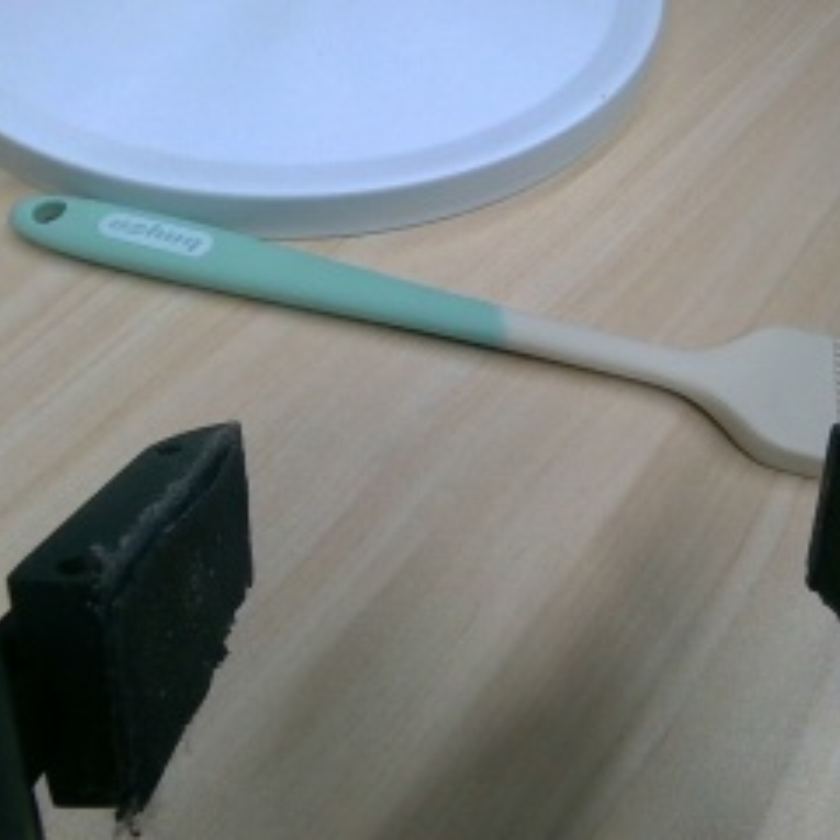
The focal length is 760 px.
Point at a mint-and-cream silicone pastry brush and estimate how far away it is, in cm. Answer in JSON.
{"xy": [789, 379], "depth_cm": 15.3}
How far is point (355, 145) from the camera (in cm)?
17.4
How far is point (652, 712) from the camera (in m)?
0.126
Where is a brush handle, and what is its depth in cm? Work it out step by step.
Location: (134, 239)
Edges: (11, 214), (684, 363)
Size in pixels = √((684 - 11)² + (363 - 214)²) = 689 px
Real size ≈ 14.4 cm
Depth = focal length · real size / size in pixels = 760 · 14.4 / 689 = 15.9 cm
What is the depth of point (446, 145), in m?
0.176
